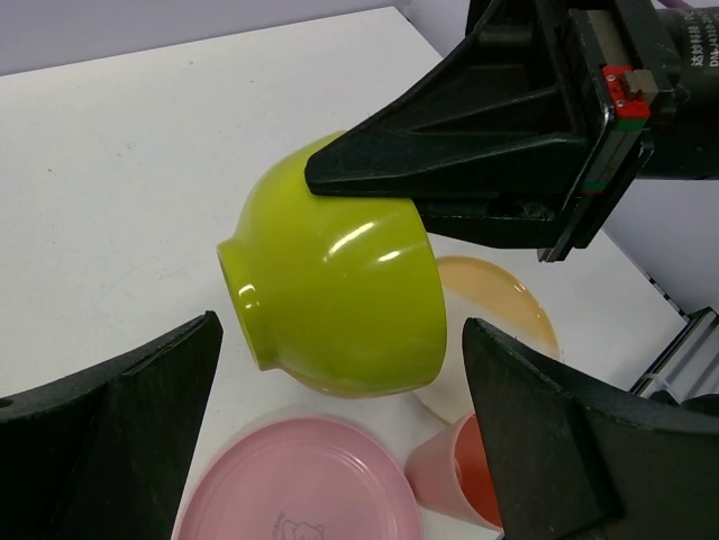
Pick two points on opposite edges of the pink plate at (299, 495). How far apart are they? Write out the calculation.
Actual size ≈ 17.1 cm
Edges: (202, 478), (404, 478)
Size in the image = 404 - 202 = 202 px
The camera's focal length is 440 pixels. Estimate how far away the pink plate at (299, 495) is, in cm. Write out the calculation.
Depth = focal length × actual size / size in the image = 440 × 17.1 / 202 = 37.2 cm
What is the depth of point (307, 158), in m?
0.15
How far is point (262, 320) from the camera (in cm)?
14.5
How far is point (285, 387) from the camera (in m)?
0.42
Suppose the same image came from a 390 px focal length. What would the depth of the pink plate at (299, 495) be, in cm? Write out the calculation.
Depth = focal length × actual size / size in the image = 390 × 17.1 / 202 = 33.0 cm
